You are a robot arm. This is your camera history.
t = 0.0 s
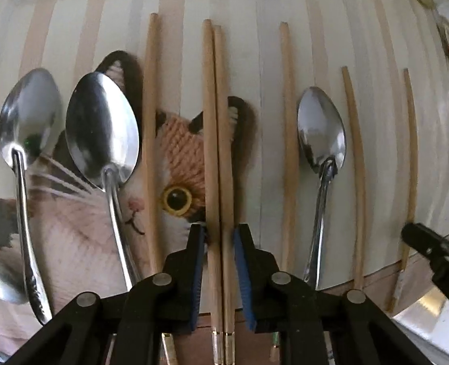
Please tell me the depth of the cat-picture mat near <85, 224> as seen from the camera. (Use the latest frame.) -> 105 mm
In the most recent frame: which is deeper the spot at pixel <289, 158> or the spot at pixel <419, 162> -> The spot at pixel <419, 162>
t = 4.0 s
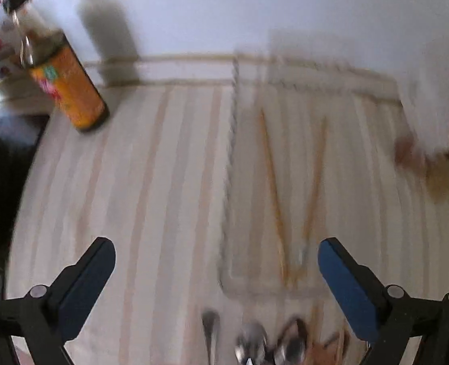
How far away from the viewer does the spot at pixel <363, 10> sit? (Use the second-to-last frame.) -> 141 mm
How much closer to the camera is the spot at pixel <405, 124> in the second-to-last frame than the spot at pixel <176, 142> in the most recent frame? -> 157 mm
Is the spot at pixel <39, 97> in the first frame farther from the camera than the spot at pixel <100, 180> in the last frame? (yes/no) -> No
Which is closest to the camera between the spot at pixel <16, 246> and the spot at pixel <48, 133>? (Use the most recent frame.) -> The spot at pixel <16, 246>
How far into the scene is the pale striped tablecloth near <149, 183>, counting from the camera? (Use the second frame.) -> 305 mm
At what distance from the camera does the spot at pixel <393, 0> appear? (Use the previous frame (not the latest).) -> 152 mm
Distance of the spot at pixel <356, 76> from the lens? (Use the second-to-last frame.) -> 143 mm
